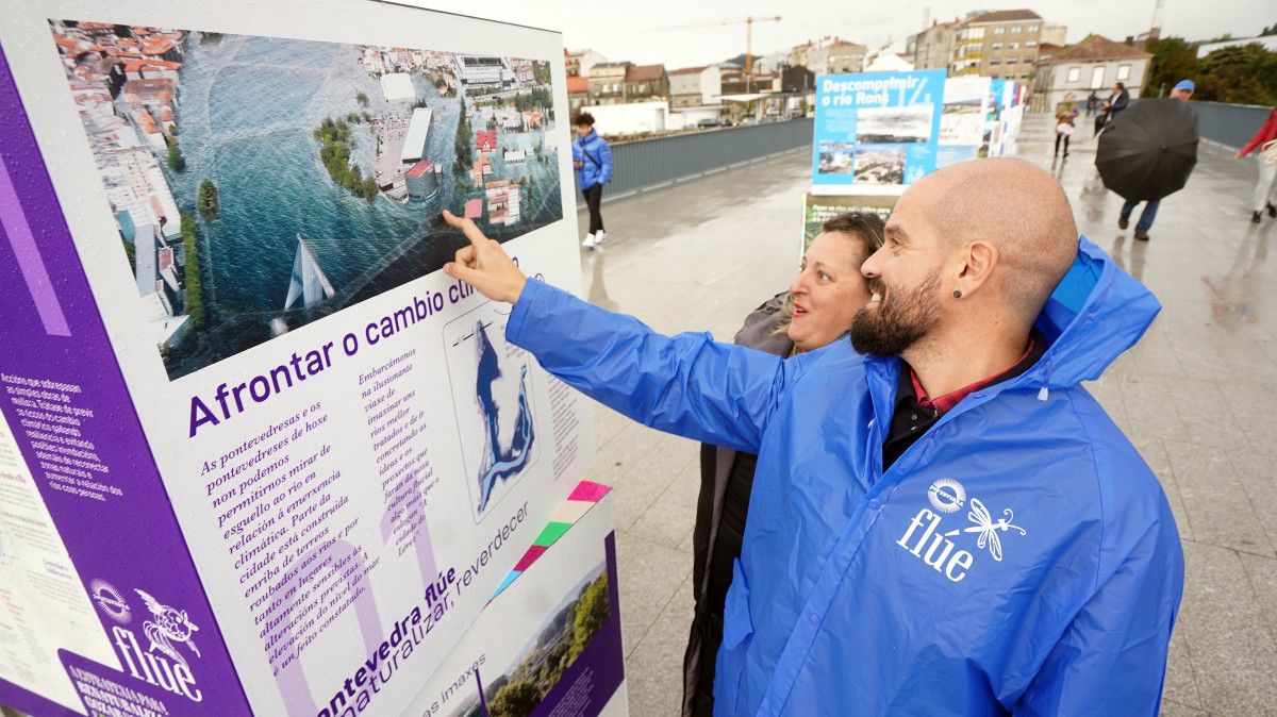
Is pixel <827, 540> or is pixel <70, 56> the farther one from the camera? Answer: pixel <827, 540>
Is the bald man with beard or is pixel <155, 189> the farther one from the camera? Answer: bald man with beard
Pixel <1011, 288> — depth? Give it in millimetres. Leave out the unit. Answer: 1067
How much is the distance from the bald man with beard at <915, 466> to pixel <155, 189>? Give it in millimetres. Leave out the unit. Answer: 904
